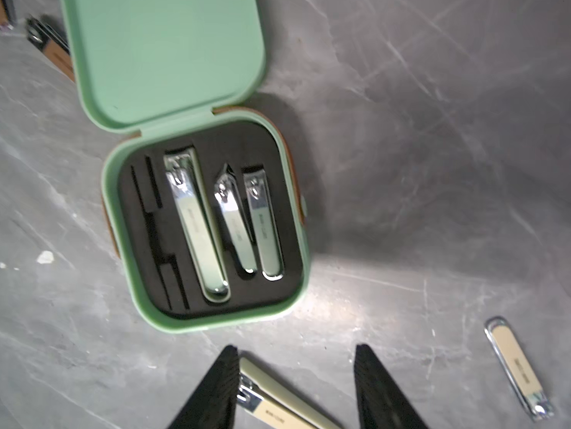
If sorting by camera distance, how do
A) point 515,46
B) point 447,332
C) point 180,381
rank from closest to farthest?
point 515,46 → point 447,332 → point 180,381

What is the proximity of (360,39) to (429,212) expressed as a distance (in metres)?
0.097

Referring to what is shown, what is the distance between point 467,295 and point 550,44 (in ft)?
0.423

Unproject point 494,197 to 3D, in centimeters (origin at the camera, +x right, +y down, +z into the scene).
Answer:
(11.5, -0.9, 14.4)

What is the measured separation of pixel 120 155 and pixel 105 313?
10.5 cm

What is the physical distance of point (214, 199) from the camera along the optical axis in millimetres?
147

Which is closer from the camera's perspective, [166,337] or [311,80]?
[311,80]

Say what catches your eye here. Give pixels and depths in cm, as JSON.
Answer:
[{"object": "cream clipper", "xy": [288, 408], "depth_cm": 16.2}]

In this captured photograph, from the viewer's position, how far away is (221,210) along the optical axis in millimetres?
147

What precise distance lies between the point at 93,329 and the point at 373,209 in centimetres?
20.5

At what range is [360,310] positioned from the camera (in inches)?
6.28

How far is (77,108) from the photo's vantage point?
0.527 feet

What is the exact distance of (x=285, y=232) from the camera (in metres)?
0.143

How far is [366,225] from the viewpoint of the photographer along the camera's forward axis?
0.153m

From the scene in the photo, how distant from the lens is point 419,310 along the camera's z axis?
0.156 metres

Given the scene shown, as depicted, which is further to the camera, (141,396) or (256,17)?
(141,396)

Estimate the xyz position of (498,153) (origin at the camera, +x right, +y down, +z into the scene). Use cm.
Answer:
(11.5, -3.1, 14.1)

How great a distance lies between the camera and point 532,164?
0.140 meters
